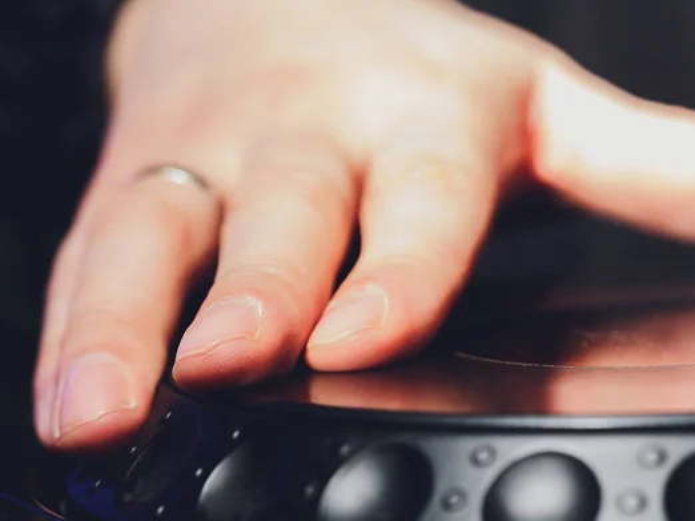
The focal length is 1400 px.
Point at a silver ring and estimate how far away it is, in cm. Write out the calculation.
Pixel: (176, 176)
Edge pixels: (140, 171), (211, 184)
Size in the image = √((211 - 140)² + (184 - 171)²) = 72 px
Physical size ≈ 1.7 cm
Distance from the camera = focal length · physical size / size in the image = 1400 · 1.7 / 72 = 33.1 cm
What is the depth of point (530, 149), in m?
0.370
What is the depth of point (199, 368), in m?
0.242
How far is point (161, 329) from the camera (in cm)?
28.3
